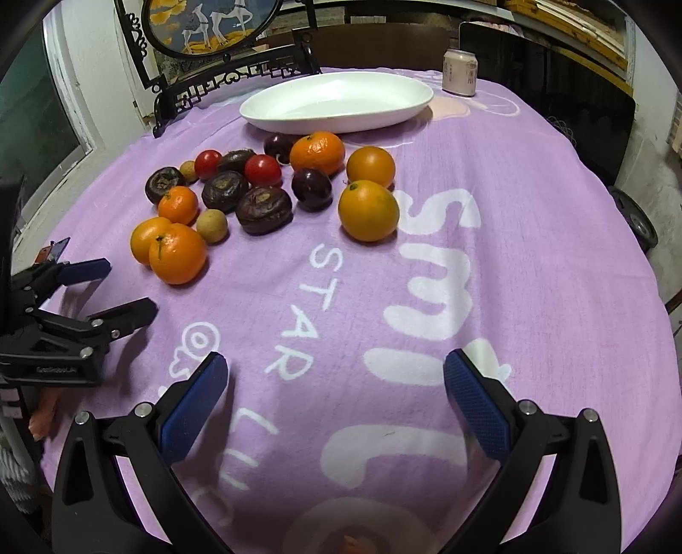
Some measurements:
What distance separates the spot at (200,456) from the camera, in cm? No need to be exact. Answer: It's about 9 cm away.
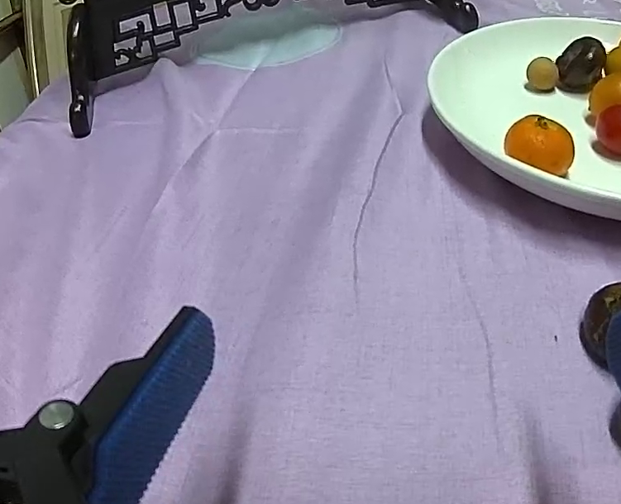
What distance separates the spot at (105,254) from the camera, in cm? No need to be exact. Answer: It's about 27 cm away.
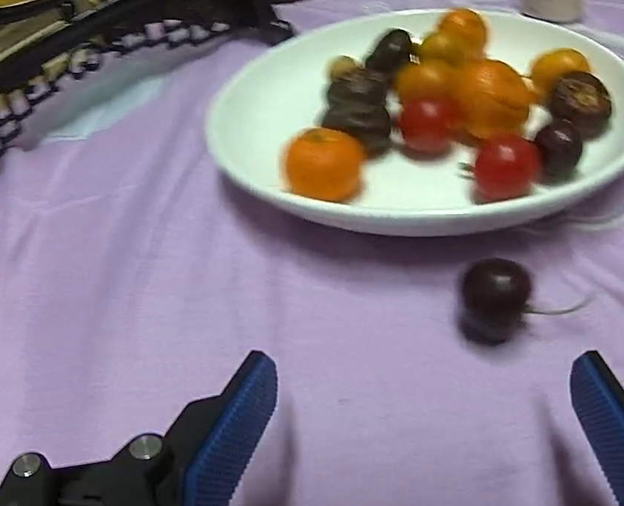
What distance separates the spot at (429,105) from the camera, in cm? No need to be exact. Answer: It's about 22 cm away.
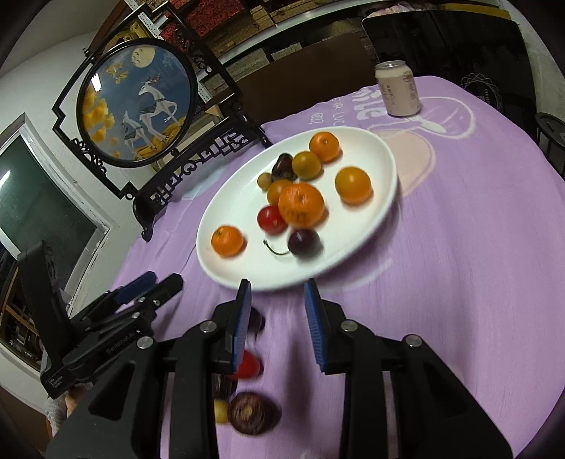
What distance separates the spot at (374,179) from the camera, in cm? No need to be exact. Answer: It's about 21 cm away.
